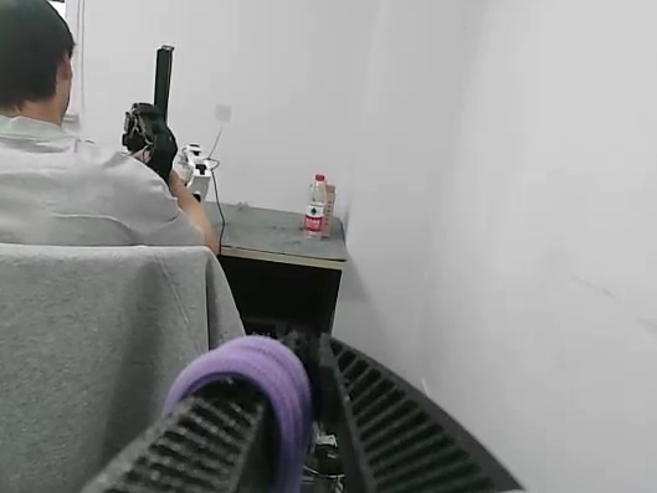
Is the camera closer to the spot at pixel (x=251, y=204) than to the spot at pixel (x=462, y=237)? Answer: No
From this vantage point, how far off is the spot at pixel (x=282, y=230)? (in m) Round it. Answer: 1.8 m
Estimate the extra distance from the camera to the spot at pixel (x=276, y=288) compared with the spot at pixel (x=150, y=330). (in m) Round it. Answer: 1.1 m
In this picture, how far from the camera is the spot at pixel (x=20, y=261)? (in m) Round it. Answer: 0.6 m
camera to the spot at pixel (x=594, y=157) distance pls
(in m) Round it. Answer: 0.9 m
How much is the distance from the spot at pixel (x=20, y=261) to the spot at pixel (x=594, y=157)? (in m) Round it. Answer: 0.8 m
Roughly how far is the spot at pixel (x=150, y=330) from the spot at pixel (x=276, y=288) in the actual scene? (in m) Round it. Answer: 1.1 m
